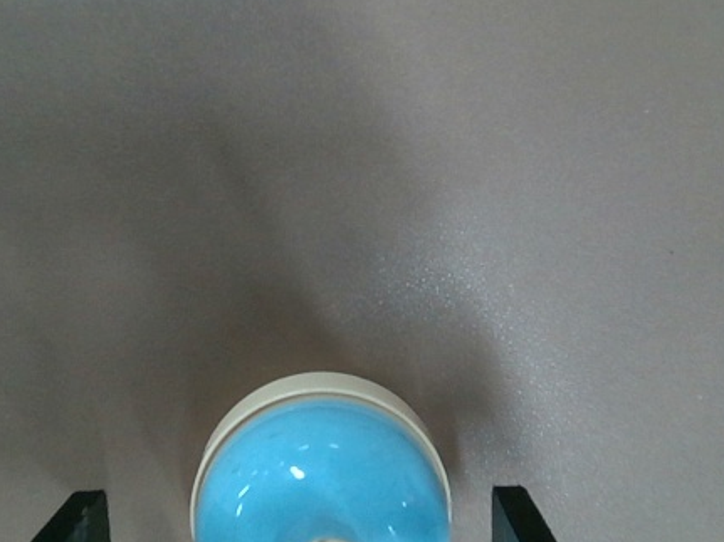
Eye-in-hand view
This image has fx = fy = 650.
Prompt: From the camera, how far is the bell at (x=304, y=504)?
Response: Its depth is about 12.9 cm.

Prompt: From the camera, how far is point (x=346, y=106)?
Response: Its depth is about 15.8 cm.

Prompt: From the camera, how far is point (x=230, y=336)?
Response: Its depth is about 16.2 cm.

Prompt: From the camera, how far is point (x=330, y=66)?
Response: Its depth is about 15.7 cm.

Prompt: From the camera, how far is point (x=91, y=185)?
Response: Its depth is about 15.6 cm.

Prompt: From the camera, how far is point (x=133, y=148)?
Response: Its depth is about 15.5 cm.

